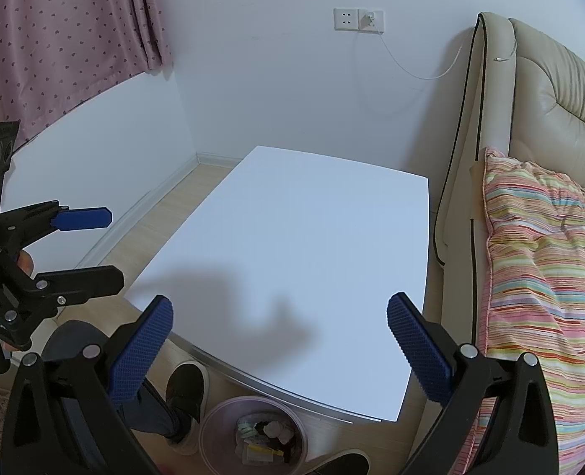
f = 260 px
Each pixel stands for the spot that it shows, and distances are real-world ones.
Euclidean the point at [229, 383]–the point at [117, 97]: 1.190m.
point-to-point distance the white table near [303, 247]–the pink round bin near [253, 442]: 0.529m.
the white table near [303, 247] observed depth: 0.328m.
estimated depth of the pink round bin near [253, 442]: 0.483m.
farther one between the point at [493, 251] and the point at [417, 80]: The point at [417, 80].
